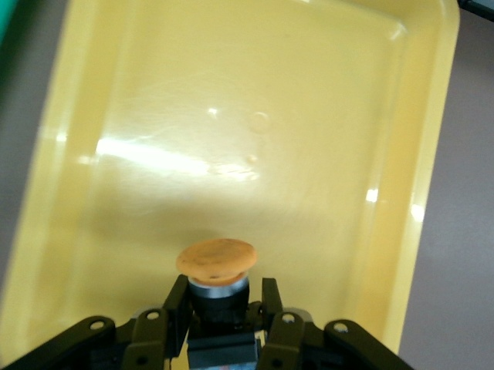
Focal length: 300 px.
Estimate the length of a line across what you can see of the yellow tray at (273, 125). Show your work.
Actual span ≈ 26.9 cm
Edge pixels: (29, 181), (428, 181)
Span in pixels = 428 − 29 = 399 px
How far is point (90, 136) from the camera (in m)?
0.197
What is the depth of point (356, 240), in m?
0.244
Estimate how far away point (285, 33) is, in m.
0.232
